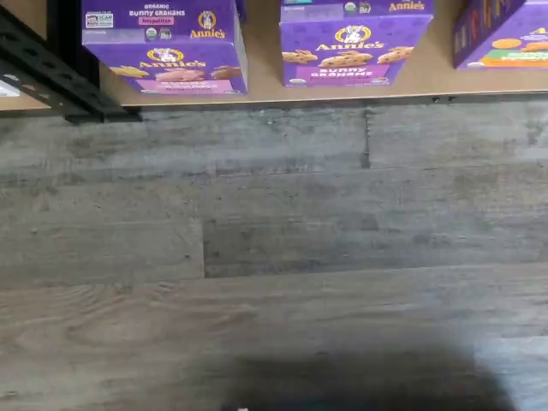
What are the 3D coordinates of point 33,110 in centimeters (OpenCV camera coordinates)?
(-35.3, -14.9, 74.1)

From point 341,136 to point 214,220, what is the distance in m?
0.215

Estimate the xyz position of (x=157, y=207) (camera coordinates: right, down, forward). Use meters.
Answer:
(-0.174, -0.010, 0.730)

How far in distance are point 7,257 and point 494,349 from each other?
2.252 ft

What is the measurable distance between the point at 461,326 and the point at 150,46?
1.746ft

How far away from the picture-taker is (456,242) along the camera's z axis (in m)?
0.717

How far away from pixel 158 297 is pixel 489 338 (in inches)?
18.02

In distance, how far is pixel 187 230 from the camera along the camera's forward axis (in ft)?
2.385

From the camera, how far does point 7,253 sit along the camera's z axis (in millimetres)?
731

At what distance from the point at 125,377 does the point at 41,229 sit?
0.237 m

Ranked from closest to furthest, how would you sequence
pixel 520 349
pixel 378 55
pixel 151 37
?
pixel 151 37
pixel 378 55
pixel 520 349

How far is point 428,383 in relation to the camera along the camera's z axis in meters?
0.706

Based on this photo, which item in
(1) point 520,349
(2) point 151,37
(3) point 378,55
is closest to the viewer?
(2) point 151,37

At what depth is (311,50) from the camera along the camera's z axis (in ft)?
1.741

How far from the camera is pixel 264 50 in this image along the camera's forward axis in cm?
66.6

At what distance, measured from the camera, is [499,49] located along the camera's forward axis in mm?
580

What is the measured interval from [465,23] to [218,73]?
11.85 inches

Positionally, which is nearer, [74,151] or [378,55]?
[378,55]

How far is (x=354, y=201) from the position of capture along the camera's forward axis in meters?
0.723

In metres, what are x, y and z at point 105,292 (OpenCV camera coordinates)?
(-0.246, 0.108, 0.726)

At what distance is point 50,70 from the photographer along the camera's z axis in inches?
20.42

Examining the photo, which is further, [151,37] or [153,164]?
[153,164]
